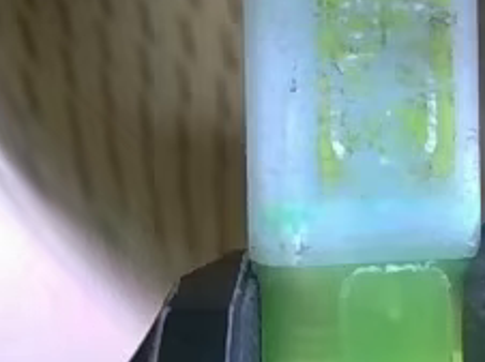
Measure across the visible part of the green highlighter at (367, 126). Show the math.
Real size ≈ 2.4 cm
Opposite edges: (247, 129), (476, 125)
Apparent size = √((476 − 247)² + (129 − 125)²) = 229 px
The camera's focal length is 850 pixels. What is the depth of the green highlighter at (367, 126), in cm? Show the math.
Distance from the camera = focal length × real size ÷ apparent size = 850 × 2.4 ÷ 229 = 8.9 cm
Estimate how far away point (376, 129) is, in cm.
8.8
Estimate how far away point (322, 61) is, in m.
0.09
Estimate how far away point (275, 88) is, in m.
0.09
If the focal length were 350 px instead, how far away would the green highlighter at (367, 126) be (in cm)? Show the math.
Distance from the camera = focal length × real size ÷ apparent size = 350 × 2.4 ÷ 229 = 3.7 cm
